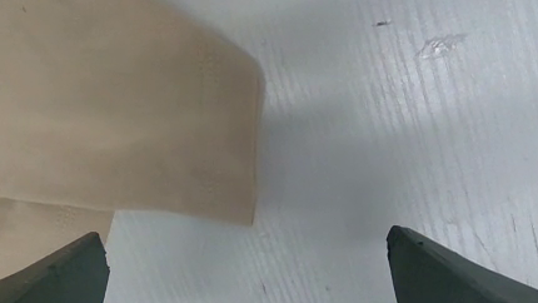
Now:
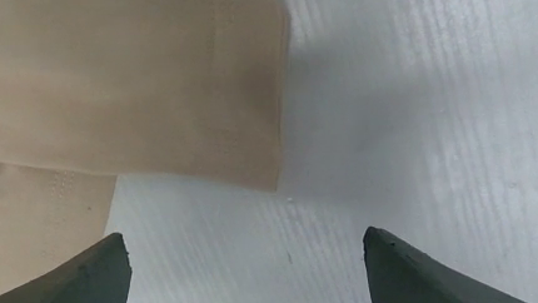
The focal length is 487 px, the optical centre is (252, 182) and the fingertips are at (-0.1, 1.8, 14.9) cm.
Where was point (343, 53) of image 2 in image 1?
[308, 111]
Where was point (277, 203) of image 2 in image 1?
[253, 238]
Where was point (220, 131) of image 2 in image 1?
[205, 173]
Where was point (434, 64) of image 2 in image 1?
[381, 120]
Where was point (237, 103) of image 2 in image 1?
[219, 150]
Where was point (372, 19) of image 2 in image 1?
[330, 84]
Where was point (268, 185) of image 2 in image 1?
[245, 221]
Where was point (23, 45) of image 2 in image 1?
[43, 99]
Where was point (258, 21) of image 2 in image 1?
[238, 84]
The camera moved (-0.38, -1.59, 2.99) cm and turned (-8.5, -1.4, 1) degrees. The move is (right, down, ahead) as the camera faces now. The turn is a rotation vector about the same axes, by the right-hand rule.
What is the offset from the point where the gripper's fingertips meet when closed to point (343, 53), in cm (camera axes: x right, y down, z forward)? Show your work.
Match in image 1: (308, 111)
Lens distortion: small
With the camera's turn undone = (308, 111) rotated by (8.5, 1.4, -1) degrees = (320, 34)
Disparity in x = 320 - 343 = -23 px
Pixels from centre = 320 - 252 = 68 px
Depth = (focal length × move right - pixels from centre × move ahead) / disparity = (487 × (-0.38) - 68 × 2.99) / (-23) = (-185.06 - 203.32) / (-23) = -388.38 / (-23) = 16.9 cm
Right of the camera = (x - centre x) × depth / focal length = (343 - 252) × 16.9 / 487 = 3.2 cm
Down from the camera = (y - centre y) × depth / focal length = (53 - 182) × 16.9 / 487 = -4.5 cm
From the fingertips = (right, down, depth) - fingertips = (3.2, -4.5, 16.9) - (-0.1, 1.8, 14.9) = (3.3, -6.3, 2.0) cm
Between the fingers? no
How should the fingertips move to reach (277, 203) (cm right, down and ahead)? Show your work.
Match in image 1: (253, 238)
Lens distortion: small
With the camera's turn undone = (253, 238) rotated by (8.5, 1.4, -1) degrees = (265, 165)
Disparity in y = 165 - 203 = -38 px
Pixels from centre = 165 - 182 = -17 px
Depth = (focal length × move down - pixels from centre × move ahead) / disparity = (487 × (-1.59) - (-17) × 2.99) / (-38) = (-774.33 - (-50.83)) / (-38) = -723.5 / (-38) = 19.0 cm
Right of the camera = (x - centre x) × depth / focal length = (277 - 252) × 19.0 / 487 = 1.0 cm
Down from the camera = (y - centre y) × depth / focal length = (203 - 182) × 19.0 / 487 = 0.8 cm
From the fingertips = (right, down, depth) - fingertips = (1.0, 0.8, 19.0) - (-0.1, 1.8, 14.9) = (1.1, -1.0, 4.1) cm
Between the fingers? no
